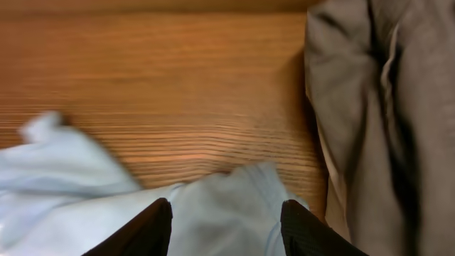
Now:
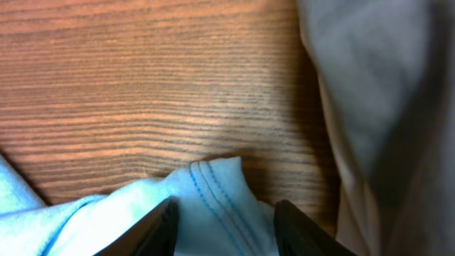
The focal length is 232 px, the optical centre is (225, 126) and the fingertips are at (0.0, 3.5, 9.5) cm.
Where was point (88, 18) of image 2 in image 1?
[165, 70]
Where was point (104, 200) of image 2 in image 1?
[190, 185]
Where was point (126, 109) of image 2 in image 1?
[193, 129]
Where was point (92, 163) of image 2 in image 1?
[171, 164]
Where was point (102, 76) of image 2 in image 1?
[176, 108]
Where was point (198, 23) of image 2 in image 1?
[238, 78]
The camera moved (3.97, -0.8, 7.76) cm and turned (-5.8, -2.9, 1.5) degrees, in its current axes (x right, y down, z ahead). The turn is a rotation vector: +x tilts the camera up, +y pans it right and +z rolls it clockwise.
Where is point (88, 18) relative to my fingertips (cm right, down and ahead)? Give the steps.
In image 1: (165, 70)
Lens distortion: small
Without the rotation = (165, 70) rotated by (5.8, 2.9, -1.5) degrees = (174, 47)
Parallax in x = 174 - 88 = 86 px
Pixels from centre = 174 - 225 = -51 px
Depth = (focal length · move right - pixels from centre · move ahead) / parallax = (232 · 3.97 - (-51) · 7.76) / 86 = (921.04 - (-395.76)) / 86 = 1316.8 / 86 = 15.3 cm
Right of the camera ≈ -9.2 cm
Down from the camera ≈ -7.3 cm
Offset = (right, down, depth) - fingertips = (-9.2, -7.3, 15.3) - (0.0, 3.5, 9.5) = (-9.2, -10.8, 5.8) cm
If I closed now, would that point be between the fingertips? no
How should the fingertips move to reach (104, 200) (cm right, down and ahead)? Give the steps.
In image 1: (190, 185)
Lens distortion: small
Without the rotation = (190, 185) rotated by (5.8, 2.9, -1.5) degrees = (204, 161)
Parallax in x = 204 - 104 = 100 px
Pixels from centre = 204 - 225 = -21 px
Depth = (focal length · move right - pixels from centre · move ahead) / parallax = (232 · 3.97 - (-21) · 7.76) / 100 = (921.04 - (-162.96)) / 100 = 1084 / 100 = 10.8 cm
Right of the camera = (x - centre x) · depth / focal length = (104 - 225) · 10.8 / 232 = -5.6 cm
Down from the camera = (y - centre y) · depth / focal length = (200 - 126) · 10.8 / 232 = 3.4 cm
Offset = (right, down, depth) - fingertips = (-5.6, 3.4, 10.8) - (0.0, 3.5, 9.5) = (-5.6, -0.1, 1.3) cm
If I closed now, would that point be between the fingertips? no
